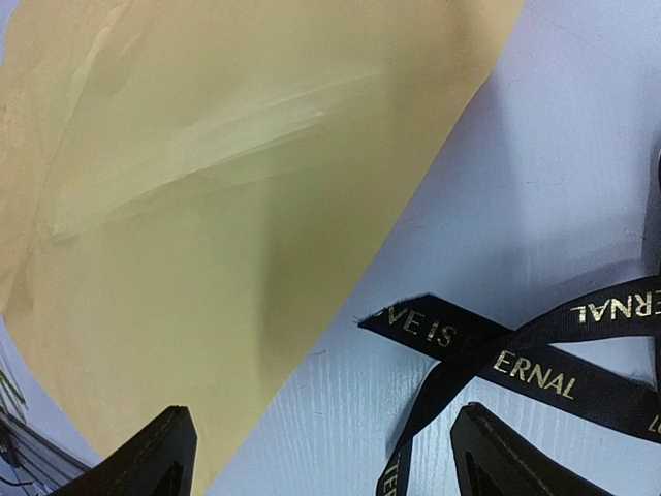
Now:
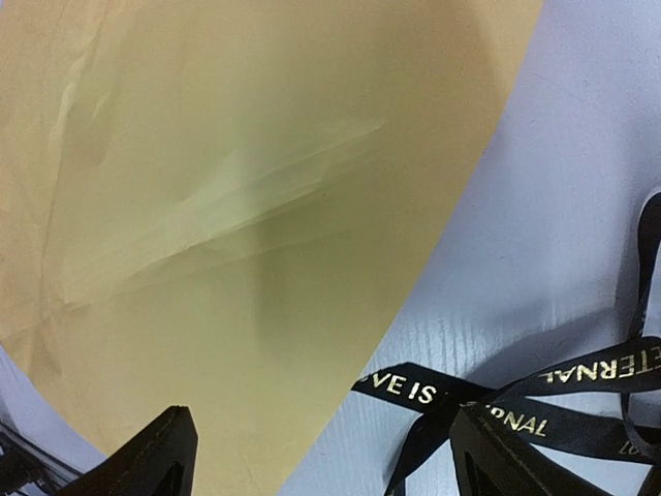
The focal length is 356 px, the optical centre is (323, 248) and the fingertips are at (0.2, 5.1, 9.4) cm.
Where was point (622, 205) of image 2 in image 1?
[639, 147]
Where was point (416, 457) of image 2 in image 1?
[428, 414]
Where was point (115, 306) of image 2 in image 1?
[102, 236]
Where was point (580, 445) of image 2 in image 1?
[610, 417]
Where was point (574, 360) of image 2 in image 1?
[608, 290]
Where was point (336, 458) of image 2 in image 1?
[334, 418]
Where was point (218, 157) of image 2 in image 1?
[227, 89]
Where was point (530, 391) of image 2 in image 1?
[559, 335]
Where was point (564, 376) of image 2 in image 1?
[597, 313]
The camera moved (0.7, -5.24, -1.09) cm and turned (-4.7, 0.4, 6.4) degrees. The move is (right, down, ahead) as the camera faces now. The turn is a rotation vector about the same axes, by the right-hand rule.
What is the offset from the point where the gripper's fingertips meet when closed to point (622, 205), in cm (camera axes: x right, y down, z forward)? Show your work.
Same point in image 1: (639, 147)
Lens distortion: too large to triangulate
Estimated depth ≈ 11.3 cm
Right of the camera ≈ 12.7 cm
Down from the camera ≈ -1.8 cm
From the fingertips = (right, down, depth) - fingertips = (12.7, -1.8, 11.3) - (0.2, 5.1, 9.4) = (12.5, -6.9, 1.9) cm
Would closing now pinch that exact spot? no
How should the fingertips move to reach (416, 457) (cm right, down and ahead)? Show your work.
Same point in image 1: (428, 414)
Lens distortion: too large to triangulate
Estimated depth ≈ 14.3 cm
Right of the camera ≈ 4.4 cm
Down from the camera ≈ 9.7 cm
From the fingertips = (right, down, depth) - fingertips = (4.4, 9.7, 14.3) - (0.2, 5.1, 9.4) = (4.2, 4.6, 4.9) cm
Would closing now pinch that exact spot? no
